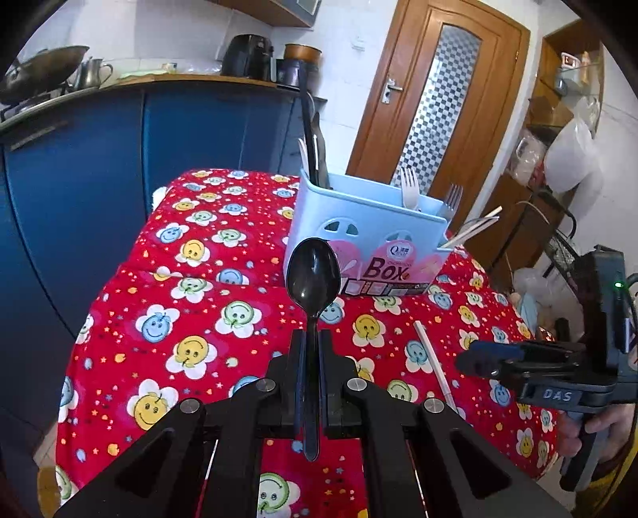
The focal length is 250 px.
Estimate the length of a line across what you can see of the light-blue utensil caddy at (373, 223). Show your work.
Actual size ≈ 12.6 cm
Edges: (360, 294), (381, 183)
Size in pixels = sqrt((381 - 360)^2 + (294 - 183)^2) = 113 px
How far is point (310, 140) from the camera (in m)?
0.20
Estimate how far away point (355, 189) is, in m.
0.25
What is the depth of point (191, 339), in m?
0.18
